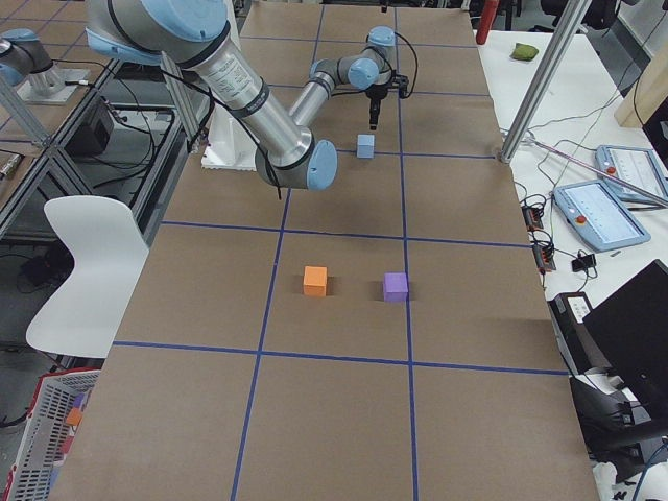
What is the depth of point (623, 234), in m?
1.331
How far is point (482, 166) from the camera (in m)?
1.418
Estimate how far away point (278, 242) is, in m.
1.222
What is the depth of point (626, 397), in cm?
103.7
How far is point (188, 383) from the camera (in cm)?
97.3
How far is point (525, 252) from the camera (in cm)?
120.3
